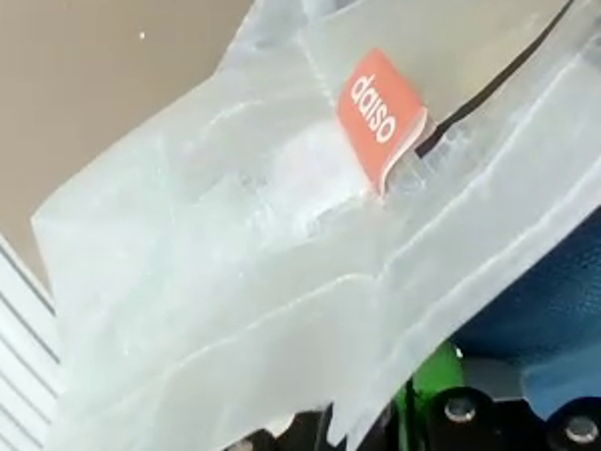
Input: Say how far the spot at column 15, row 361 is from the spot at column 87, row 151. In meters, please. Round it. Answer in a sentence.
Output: A string stretched from the spot at column 15, row 361 to the spot at column 87, row 151 would measure 0.39 m.
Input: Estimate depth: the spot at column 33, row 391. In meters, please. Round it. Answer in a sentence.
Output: The spot at column 33, row 391 is at a depth of 0.64 m.
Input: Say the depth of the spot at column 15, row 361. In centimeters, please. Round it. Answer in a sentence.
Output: From the viewpoint of this photo, the spot at column 15, row 361 is 62 cm away.
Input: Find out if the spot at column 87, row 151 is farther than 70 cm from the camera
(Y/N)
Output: N
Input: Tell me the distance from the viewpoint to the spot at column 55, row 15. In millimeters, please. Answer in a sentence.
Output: Along the camera's viewing axis, the spot at column 55, row 15 is 275 mm out.
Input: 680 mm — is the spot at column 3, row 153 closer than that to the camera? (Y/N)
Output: Y
